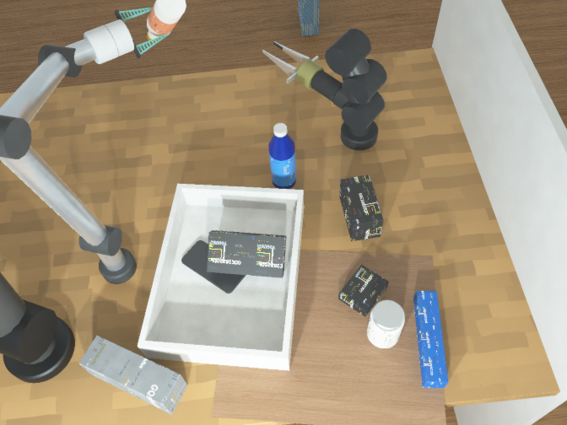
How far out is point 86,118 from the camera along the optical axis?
1.547m

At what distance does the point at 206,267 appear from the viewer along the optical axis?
125.6 cm

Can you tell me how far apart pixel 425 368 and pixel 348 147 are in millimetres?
601

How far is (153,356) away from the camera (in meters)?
1.140

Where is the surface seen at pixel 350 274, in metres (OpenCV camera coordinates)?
(0.150, 0.139, 1.242)

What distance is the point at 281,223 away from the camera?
1322mm

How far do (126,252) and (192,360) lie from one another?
0.985 feet

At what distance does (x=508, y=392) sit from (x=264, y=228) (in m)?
0.622

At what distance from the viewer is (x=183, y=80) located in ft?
5.291

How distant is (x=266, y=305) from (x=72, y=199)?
46.6cm

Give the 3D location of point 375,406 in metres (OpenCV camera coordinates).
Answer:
(0.180, 0.378, 1.084)

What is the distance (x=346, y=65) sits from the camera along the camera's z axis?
1.238 metres

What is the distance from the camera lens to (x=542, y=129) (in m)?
1.047

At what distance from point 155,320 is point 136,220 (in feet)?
0.969

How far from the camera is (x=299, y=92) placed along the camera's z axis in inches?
61.58

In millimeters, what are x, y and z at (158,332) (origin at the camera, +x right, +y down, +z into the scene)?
(-269, 258, 1184)

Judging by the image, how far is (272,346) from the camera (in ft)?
3.790

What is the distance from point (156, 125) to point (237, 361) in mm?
725
